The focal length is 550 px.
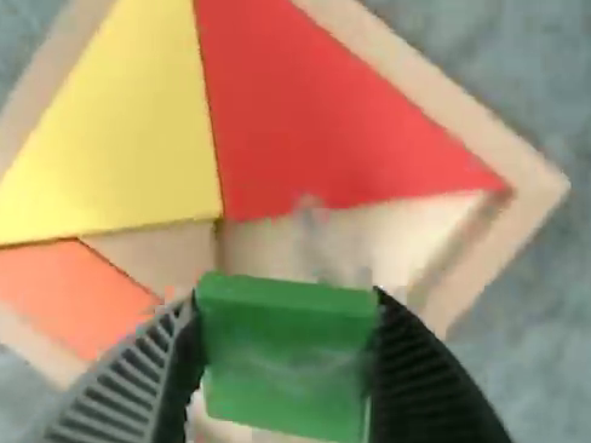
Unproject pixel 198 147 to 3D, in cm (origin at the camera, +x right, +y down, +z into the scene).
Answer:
(-2.4, -1.8, 13.2)

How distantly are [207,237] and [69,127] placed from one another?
1.67 inches

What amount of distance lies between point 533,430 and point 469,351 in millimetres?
29

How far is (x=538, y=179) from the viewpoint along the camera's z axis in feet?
0.44

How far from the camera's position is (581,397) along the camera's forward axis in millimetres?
149

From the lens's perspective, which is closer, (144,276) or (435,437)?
(435,437)

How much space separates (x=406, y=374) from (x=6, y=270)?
102mm

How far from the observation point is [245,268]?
14.3 cm

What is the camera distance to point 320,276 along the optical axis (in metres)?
0.14

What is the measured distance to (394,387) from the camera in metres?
0.10

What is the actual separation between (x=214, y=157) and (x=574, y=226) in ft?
0.30

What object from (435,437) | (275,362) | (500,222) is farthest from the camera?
(500,222)

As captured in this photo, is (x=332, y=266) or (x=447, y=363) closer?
(x=447, y=363)

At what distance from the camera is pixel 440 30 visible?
5.44 inches

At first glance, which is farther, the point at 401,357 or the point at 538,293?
the point at 538,293

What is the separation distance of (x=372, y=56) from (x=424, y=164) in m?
0.03

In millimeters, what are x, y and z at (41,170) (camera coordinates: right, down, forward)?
(-62, -13, 133)

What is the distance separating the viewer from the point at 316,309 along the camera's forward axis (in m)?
0.11

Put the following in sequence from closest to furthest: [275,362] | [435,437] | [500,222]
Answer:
[435,437], [275,362], [500,222]

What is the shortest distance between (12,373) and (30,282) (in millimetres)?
32

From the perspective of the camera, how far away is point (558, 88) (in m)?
0.14

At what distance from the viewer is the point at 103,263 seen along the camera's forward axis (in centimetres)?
13.6

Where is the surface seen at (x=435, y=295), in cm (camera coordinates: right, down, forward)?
(3.5, 1.9, 13.7)
